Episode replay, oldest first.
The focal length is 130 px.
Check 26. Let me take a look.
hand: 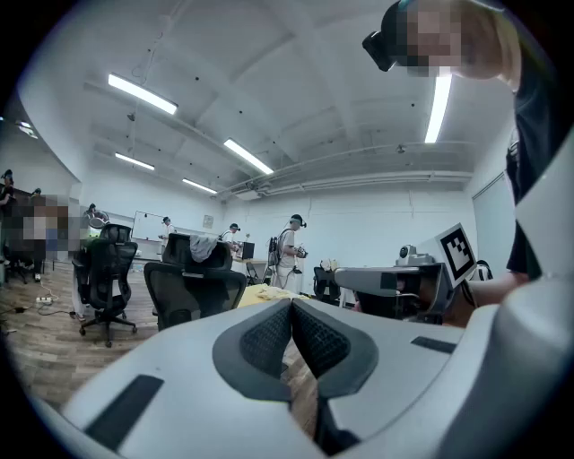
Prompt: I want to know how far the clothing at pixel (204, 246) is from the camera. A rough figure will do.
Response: The clothing at pixel (204, 246) is at a depth of 0.5 m.

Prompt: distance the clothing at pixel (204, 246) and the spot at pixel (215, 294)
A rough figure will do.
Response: The clothing at pixel (204, 246) and the spot at pixel (215, 294) are 0.3 m apart.

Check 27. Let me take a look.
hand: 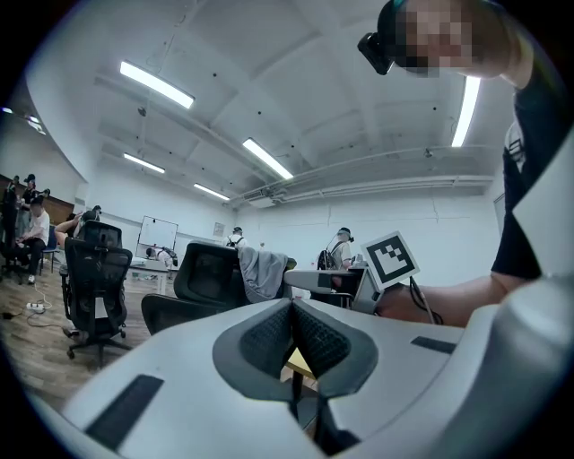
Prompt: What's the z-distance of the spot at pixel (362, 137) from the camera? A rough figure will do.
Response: From the viewpoint of this photo, the spot at pixel (362, 137) is 2.4 m away.

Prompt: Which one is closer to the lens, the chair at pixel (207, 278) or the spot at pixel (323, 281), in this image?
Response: Between the spot at pixel (323, 281) and the chair at pixel (207, 278), the nearer to the camera turns out to be the spot at pixel (323, 281).

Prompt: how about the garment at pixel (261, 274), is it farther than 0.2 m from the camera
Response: yes

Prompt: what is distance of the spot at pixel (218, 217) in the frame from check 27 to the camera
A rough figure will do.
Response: The z-distance from the camera to the spot at pixel (218, 217) in the frame from check 27 is 5.1 m.

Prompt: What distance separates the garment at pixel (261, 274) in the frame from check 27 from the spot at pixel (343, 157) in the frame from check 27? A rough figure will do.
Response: Taking depth into account, the garment at pixel (261, 274) in the frame from check 27 and the spot at pixel (343, 157) in the frame from check 27 are 3.8 m apart.

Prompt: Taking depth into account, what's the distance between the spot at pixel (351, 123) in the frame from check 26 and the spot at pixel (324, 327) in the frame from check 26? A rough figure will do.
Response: The distance of the spot at pixel (351, 123) in the frame from check 26 from the spot at pixel (324, 327) in the frame from check 26 is about 3.4 m.

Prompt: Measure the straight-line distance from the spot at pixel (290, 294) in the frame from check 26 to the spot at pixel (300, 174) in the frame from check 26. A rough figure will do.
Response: Going straight from the spot at pixel (290, 294) in the frame from check 26 to the spot at pixel (300, 174) in the frame from check 26 covers 3.5 m.

